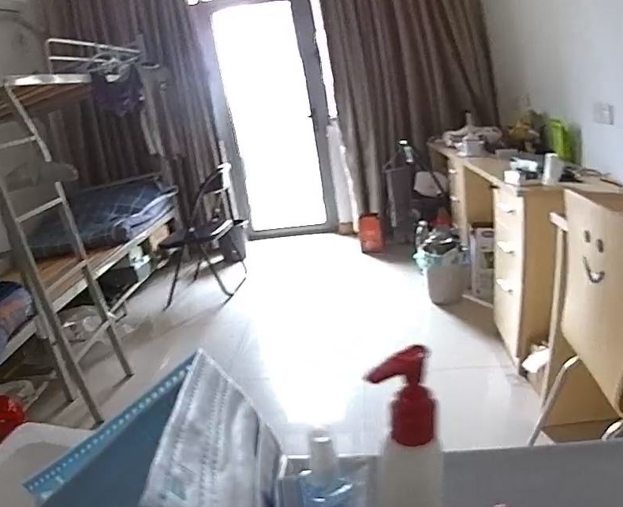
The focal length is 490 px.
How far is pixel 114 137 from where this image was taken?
364.7cm

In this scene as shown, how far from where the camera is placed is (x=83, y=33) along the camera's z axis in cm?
338.8

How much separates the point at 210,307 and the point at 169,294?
0.405 m

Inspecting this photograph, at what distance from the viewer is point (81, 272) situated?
2020 mm

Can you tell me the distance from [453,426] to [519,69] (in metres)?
2.336

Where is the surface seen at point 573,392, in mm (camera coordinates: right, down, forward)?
(845, 388, 1330)

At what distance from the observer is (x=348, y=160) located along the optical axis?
3.619 meters

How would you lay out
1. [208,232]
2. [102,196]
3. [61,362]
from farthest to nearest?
[102,196]
[208,232]
[61,362]

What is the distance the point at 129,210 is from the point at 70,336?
120.0 centimetres

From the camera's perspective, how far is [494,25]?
119.13 inches

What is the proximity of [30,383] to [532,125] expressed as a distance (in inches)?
116.31

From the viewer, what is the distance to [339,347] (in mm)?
2190

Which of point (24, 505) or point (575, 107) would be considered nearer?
point (24, 505)

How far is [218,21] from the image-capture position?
11.571 feet

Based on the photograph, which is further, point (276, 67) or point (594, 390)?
point (276, 67)

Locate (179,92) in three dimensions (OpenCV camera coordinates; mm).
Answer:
(-958, -1276, 3486)

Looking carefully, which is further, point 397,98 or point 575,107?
point 397,98

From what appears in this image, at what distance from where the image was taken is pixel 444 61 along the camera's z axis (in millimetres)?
3395

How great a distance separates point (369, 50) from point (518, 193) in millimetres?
2202

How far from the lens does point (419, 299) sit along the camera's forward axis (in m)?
2.591

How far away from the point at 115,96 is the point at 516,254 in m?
2.315

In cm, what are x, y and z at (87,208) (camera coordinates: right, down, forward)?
(-158.6, -38.2, 323.8)

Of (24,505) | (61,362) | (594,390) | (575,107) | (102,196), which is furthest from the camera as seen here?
(102,196)
